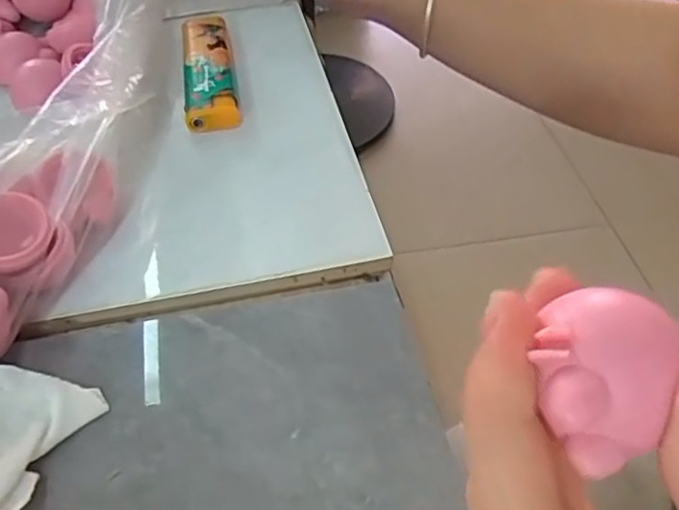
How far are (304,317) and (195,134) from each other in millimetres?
107

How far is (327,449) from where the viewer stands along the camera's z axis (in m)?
0.197

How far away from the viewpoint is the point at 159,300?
0.231 meters

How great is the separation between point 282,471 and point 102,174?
131 mm

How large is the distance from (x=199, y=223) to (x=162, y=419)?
8.1 cm

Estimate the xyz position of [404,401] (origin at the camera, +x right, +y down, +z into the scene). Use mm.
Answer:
(19, 45, 206)

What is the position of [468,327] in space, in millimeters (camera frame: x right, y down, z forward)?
(226, 126, 1186)

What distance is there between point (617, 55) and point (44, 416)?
1.142ft

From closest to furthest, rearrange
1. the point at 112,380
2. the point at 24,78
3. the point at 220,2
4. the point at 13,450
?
the point at 13,450 < the point at 112,380 < the point at 24,78 < the point at 220,2

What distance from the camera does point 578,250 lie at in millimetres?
1225

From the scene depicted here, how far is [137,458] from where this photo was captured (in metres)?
0.196

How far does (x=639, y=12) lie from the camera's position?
37.7cm

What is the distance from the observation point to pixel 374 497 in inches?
7.44

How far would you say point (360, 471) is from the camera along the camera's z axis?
0.194 metres

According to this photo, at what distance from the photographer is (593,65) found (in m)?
0.382

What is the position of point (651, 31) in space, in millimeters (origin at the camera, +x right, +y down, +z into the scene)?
(174, -126, 378)

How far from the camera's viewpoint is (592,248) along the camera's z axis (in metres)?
1.219

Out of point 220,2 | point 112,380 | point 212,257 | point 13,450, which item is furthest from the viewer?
point 220,2

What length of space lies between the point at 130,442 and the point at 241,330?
1.98 inches

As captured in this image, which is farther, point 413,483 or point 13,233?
point 13,233

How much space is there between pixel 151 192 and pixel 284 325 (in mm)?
82

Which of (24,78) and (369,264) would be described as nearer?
(369,264)

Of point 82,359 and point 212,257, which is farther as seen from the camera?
point 212,257
